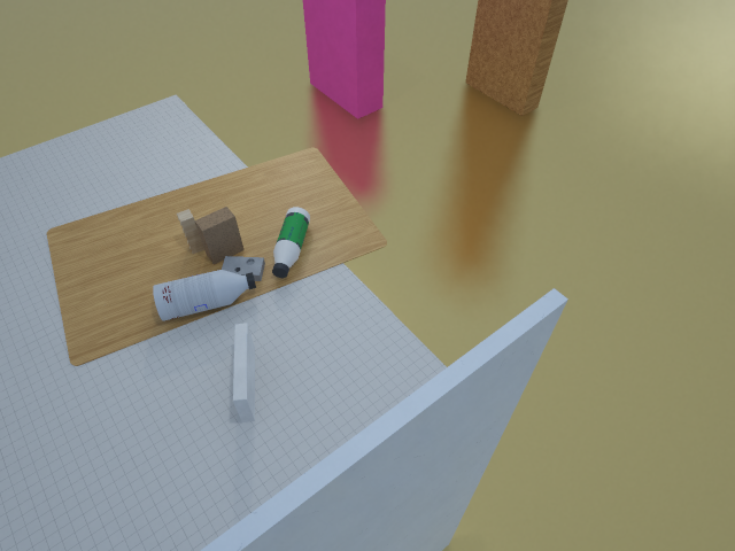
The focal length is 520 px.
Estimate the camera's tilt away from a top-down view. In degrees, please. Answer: approx. 40 deg
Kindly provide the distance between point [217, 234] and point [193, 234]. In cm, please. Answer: approx. 6 centimeters
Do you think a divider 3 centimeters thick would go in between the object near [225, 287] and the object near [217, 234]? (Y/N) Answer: Y
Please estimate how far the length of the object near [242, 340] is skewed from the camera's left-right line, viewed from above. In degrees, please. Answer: approx. 82 deg
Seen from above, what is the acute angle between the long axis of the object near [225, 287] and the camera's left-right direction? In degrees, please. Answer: approx. 18 deg
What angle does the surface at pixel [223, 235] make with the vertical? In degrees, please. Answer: approx. 0 deg
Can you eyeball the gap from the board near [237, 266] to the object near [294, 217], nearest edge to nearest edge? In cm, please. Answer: approx. 2 centimeters
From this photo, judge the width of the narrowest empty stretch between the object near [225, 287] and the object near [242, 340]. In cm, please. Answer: approx. 9 centimeters
